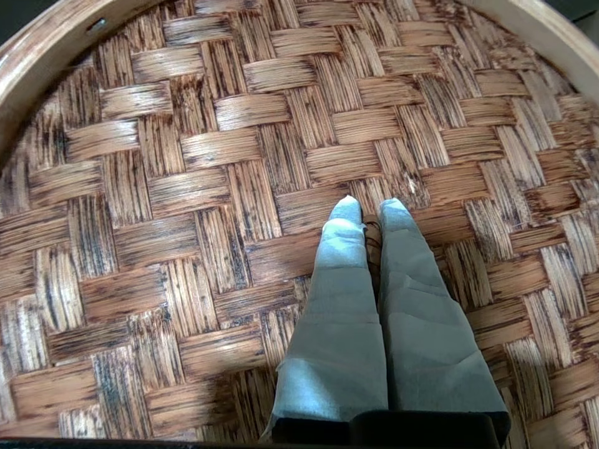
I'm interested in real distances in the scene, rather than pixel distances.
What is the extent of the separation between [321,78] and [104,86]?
0.073 metres

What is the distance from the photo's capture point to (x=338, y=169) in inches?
5.45

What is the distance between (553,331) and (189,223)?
0.127 meters

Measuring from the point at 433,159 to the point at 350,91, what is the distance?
0.038 metres

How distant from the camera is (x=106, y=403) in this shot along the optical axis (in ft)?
0.407

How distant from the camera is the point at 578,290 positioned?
0.133m

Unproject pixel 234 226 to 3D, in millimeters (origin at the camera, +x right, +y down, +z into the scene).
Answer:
(-21, 1, 133)

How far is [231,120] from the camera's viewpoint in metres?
0.140

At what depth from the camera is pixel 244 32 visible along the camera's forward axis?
0.148m

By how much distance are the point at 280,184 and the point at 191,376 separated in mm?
67

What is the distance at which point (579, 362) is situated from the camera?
5.05 inches

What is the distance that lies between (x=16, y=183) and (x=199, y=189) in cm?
5.8

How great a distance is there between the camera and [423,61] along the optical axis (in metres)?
0.148

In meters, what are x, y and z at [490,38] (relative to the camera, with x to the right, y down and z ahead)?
(0.075, -0.074, 0.154)

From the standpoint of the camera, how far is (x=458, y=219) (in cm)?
13.7

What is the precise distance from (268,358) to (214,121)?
0.081 m

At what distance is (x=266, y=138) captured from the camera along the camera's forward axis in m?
0.139

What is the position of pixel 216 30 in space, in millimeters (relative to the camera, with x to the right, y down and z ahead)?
(-29, -69, 147)
